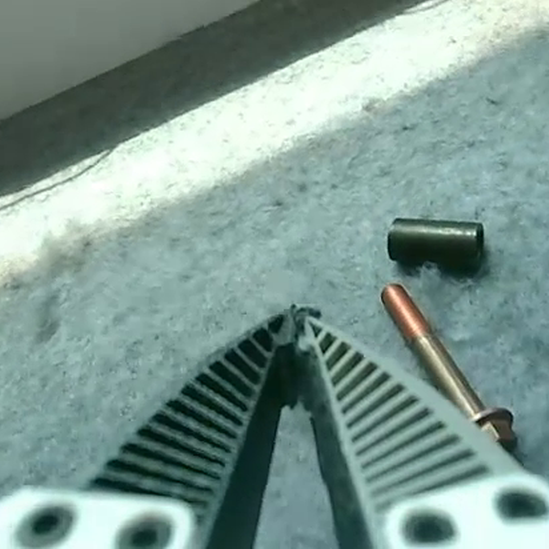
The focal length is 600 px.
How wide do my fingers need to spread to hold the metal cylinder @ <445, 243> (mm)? Approximately 16mm
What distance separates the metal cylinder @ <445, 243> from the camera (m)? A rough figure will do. Approximately 0.22m
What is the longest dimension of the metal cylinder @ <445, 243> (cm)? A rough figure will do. Approximately 4cm
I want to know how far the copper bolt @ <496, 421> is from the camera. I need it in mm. Approximately 178mm
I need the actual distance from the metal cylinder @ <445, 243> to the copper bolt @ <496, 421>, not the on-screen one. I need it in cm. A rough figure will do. Approximately 7cm
